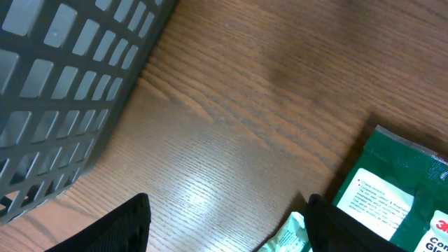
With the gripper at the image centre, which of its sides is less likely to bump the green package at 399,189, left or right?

left

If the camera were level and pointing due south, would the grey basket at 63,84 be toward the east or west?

east

